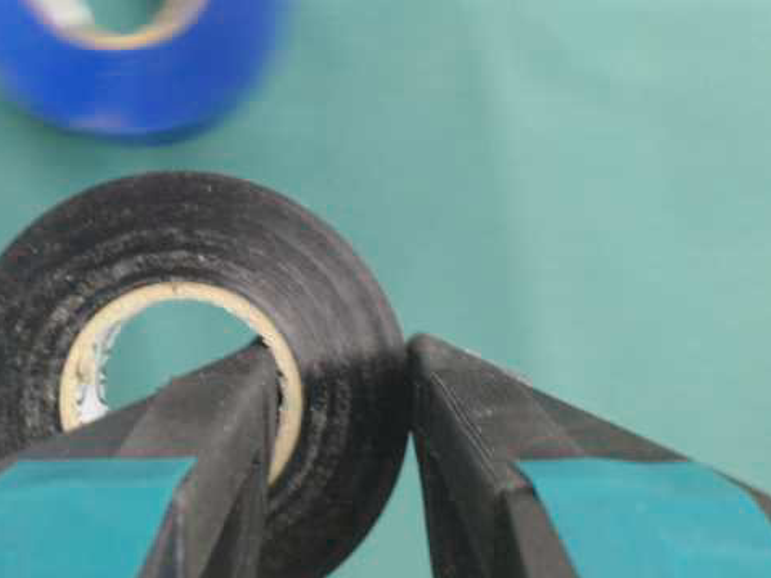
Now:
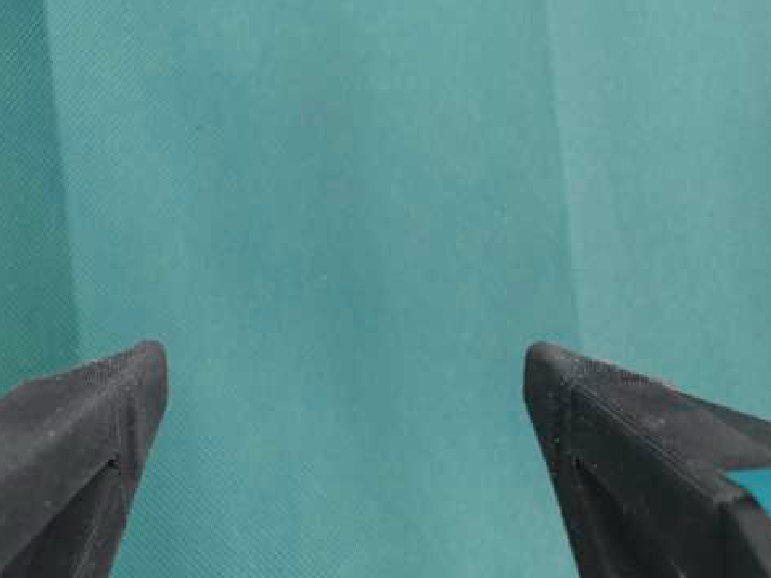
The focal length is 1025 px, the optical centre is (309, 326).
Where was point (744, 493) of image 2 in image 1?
on the gripper
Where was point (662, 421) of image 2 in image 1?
on the gripper
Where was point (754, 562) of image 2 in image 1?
on the gripper
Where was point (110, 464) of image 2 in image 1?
on the gripper
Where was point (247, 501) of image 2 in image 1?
out of view
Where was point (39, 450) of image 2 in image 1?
on the gripper
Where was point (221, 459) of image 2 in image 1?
out of view
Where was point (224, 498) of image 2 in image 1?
out of view
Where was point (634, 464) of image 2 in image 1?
on the gripper
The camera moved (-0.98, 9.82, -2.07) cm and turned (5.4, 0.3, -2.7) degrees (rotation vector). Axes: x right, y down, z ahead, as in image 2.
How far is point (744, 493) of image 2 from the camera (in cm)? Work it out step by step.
Same point in image 1: it moves with the camera, so can't triangulate
Depth ≈ 9.4 cm
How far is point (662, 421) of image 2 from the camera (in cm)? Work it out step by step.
Same point in image 1: it moves with the camera, so can't triangulate
Depth ≈ 11.7 cm
